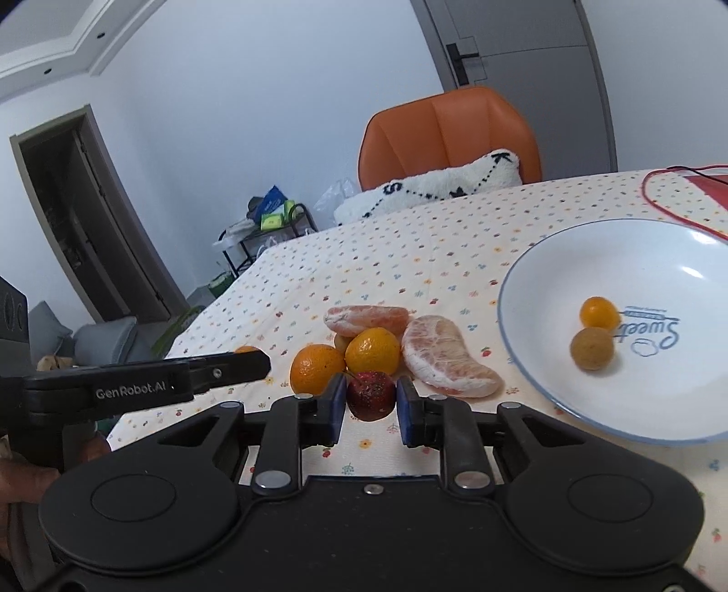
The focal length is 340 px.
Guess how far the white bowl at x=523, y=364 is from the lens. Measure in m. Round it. Approximately 0.15m.
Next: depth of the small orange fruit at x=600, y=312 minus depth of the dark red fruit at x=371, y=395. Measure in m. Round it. Approximately 0.05m.
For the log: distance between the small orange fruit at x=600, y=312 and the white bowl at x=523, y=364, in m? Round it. Approximately 0.07m.
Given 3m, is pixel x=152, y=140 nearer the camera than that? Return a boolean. True
